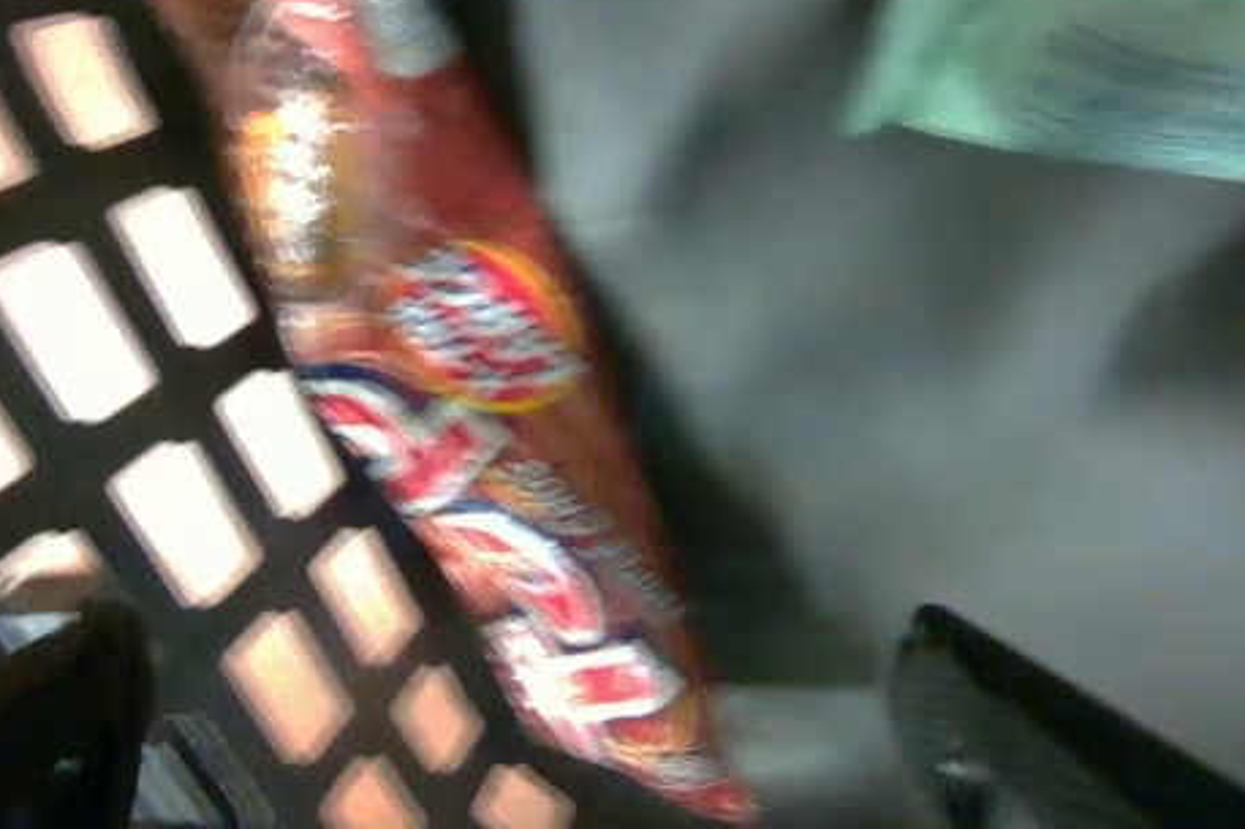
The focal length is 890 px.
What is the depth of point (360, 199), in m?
0.131
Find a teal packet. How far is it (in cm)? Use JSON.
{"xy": [1129, 17], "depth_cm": 8.0}
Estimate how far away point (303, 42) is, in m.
0.121
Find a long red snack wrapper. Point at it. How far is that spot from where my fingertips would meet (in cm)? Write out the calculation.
Where the fingertips would meet: at (508, 653), depth ~ 9.5 cm
Long red snack wrapper: at (406, 254), depth ~ 13.6 cm
Ahead = object depth - fingertip depth = 13.6 - 9.5 = 4.1 cm
Right of the fingertips ~ -1.6 cm
Down from the fingertips ~ -4.7 cm
Distance = sqrt(ahead**2 + right**2 + down**2) = sqrt(4.1**2 + (-1.6)**2 + (-4.7)**2) = 6.4 cm
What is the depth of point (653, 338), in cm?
14.9
